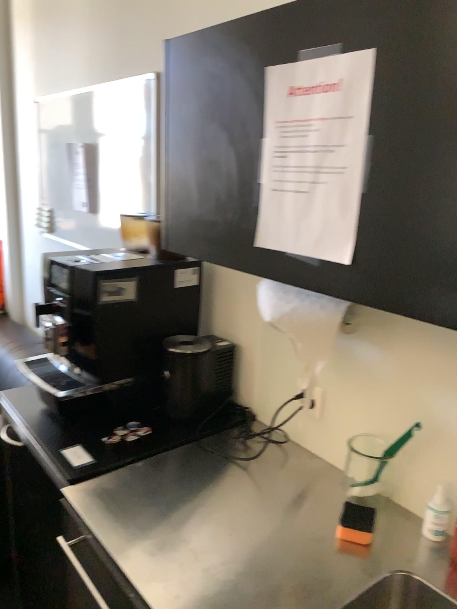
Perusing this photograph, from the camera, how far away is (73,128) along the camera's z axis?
2398 mm

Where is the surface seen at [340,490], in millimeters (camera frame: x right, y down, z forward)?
(275, 469, 1241)

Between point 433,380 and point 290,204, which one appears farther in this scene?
point 433,380

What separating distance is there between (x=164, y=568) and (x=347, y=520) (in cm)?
39

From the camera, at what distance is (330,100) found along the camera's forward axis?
76 cm

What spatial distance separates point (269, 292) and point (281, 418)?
0.45m

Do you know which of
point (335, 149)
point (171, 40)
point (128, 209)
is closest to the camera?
point (335, 149)

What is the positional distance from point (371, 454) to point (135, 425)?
0.63m

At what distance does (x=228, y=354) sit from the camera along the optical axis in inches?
59.2

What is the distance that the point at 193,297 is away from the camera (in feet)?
5.10

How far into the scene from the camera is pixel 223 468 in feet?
4.16

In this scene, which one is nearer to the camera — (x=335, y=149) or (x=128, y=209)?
(x=335, y=149)

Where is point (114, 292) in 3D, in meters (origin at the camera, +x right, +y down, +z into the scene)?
(-0.30, -0.01, 1.37)

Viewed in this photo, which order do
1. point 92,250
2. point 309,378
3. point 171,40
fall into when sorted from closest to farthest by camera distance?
point 171,40, point 309,378, point 92,250

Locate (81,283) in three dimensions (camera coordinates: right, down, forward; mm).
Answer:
(-395, -40, 1371)

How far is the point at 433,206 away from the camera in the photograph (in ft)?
2.13

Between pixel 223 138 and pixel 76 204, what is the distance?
5.54 ft

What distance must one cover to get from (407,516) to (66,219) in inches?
83.4

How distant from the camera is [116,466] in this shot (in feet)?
4.07

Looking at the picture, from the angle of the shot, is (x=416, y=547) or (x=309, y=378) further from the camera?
(x=309, y=378)

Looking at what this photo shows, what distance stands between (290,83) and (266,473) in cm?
91

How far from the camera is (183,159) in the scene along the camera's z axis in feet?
3.49

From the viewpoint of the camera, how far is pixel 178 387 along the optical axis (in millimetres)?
1462
